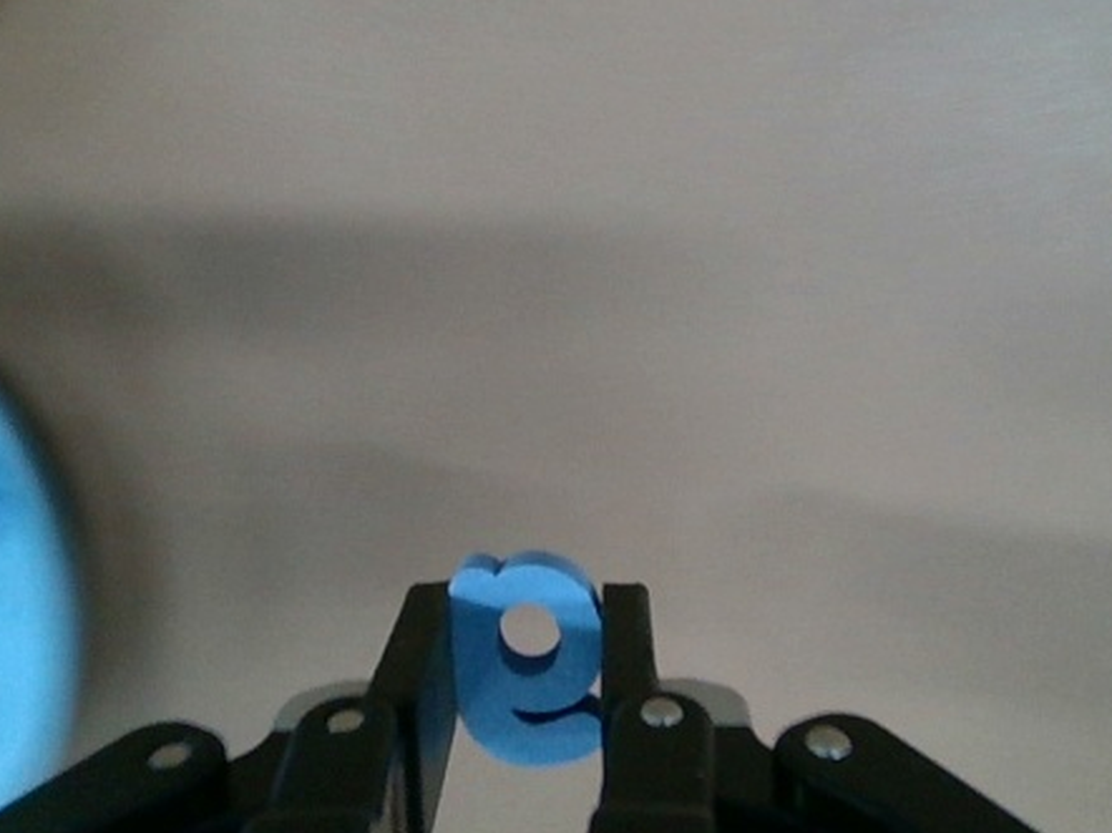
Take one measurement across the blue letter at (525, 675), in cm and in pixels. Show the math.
Real span ≈ 3.2 cm
Endpoints: (525, 554), (525, 766)
Apparent span = 766 - 554 = 212 px
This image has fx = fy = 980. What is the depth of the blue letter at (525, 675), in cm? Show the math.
Depth = focal length * real span / apparent span = 980 * 3.2 / 212 = 14.8 cm
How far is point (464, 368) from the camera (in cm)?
24.9
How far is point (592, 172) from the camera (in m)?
0.239
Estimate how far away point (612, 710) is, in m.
0.119
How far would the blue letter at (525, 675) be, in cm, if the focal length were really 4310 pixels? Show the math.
Depth = focal length * real span / apparent span = 4310 * 3.2 / 212 = 65.1 cm
